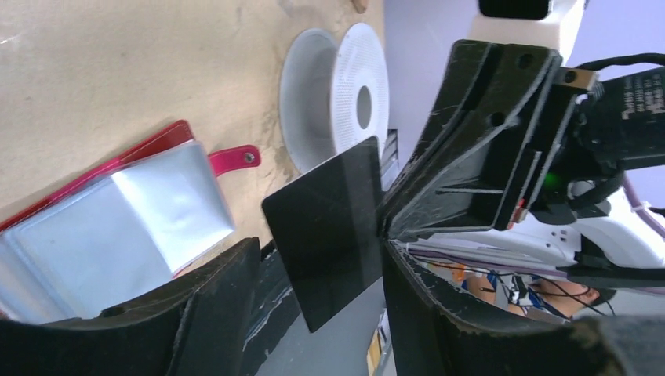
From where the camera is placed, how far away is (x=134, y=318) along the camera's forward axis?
6.5 centimetres

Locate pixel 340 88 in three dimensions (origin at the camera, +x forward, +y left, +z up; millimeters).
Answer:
(362, -3, 111)

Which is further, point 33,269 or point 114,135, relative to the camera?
point 114,135

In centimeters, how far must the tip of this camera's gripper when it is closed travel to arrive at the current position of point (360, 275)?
2.9

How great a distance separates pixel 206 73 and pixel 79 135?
0.11 m

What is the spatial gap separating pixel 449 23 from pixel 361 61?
34.4 cm

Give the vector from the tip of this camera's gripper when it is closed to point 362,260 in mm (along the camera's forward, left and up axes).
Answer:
(11, -20, -9)

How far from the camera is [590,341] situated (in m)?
0.03

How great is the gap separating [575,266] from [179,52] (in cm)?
51.9

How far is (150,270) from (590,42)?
720 mm

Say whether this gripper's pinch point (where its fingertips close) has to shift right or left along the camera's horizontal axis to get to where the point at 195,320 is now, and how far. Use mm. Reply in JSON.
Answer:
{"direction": "left", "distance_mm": 25}

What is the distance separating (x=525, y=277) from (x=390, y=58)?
58.4 centimetres

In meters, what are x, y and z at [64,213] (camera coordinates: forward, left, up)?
(0.185, 0.152, -0.013)

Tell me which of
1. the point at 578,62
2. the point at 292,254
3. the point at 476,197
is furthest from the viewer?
the point at 578,62

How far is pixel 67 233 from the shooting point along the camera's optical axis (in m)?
0.19

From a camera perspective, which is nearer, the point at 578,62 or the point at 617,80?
the point at 617,80

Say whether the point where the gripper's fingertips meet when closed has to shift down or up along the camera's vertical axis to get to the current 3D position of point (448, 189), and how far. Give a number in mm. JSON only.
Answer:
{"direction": "up", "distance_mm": 25}

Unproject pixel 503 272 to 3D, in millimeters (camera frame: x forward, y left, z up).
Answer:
(770, -382, -187)

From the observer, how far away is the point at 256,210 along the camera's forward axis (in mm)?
355

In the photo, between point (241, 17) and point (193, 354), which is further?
point (241, 17)

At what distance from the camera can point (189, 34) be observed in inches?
10.23

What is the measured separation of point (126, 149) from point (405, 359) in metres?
0.22

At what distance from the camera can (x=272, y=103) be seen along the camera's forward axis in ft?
1.20

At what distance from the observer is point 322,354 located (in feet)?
1.71

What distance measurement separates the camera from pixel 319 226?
133 mm

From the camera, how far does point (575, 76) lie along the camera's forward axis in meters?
0.17

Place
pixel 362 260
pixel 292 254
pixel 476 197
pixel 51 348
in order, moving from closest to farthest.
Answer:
1. pixel 51 348
2. pixel 292 254
3. pixel 362 260
4. pixel 476 197
